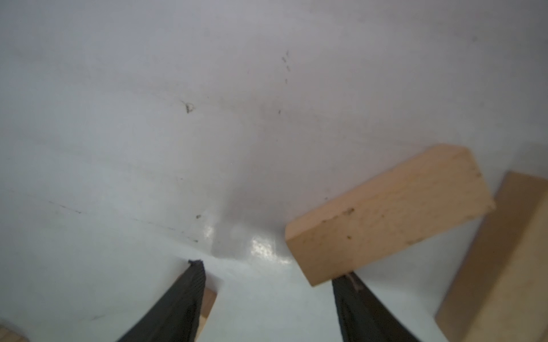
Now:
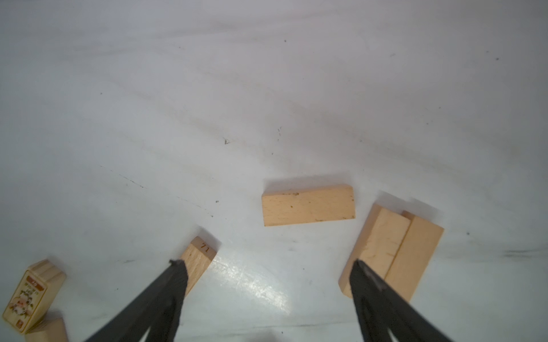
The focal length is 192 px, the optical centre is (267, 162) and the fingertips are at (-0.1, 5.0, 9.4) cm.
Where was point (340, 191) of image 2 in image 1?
[442, 168]
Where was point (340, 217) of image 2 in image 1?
[460, 218]
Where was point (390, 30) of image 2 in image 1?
out of view
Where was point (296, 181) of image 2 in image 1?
[340, 164]
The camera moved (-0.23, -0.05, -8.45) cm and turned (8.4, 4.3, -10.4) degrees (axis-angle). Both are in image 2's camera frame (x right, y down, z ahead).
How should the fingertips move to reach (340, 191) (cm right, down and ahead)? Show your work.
In image 1: (442, 168)
Lens distortion: small
Corrected for the turn = (442, 168) rotated by (-8.4, -4.3, 10.4) degrees = (415, 224)
Disparity in x = 415 - 340 = 75 px
Pixels from centre = 415 - 267 = 148 px
Depth = (focal length * move right - pixels from centre * move ahead) / disparity = (192 * (-0.23) - 148 * (-8.45)) / 75 = (-44.16 - (-1250.6)) / 75 = 1206.44 / 75 = 16.1 cm
Right of the camera = (x - centre x) * depth / focal length = (340 - 267) * 16.1 / 192 = 6.1 cm
Down from the camera = (y - centre y) * depth / focal length = (191 - 162) * 16.1 / 192 = 2.4 cm
Offset = (right, down, depth) - fingertips = (6.1, 2.4, 16.1) - (-0.1, 5.0, 9.4) = (6.2, -2.6, 6.7) cm
Is that point where the fingertips would close? no
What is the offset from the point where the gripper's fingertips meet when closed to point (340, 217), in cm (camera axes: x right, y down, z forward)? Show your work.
In image 1: (460, 218)
Lens distortion: small
Corrected for the turn = (460, 218) rotated by (-8.4, -4.3, 10.4) degrees = (429, 278)
Disparity in x = 429 - 340 = 89 px
Pixels from centre = 429 - 267 = 162 px
Depth = (focal length * move right - pixels from centre * move ahead) / disparity = (192 * (-0.23) - 162 * (-8.45)) / 89 = (-44.16 - (-1368.9)) / 89 = 1324.74 / 89 = 14.9 cm
Right of the camera ≈ 5.6 cm
Down from the camera ≈ 4.0 cm
Offset = (right, down, depth) - fingertips = (5.6, 4.0, 14.9) - (-0.1, 5.0, 9.4) = (5.7, -1.0, 5.5) cm
Is that point where the fingertips would close? no
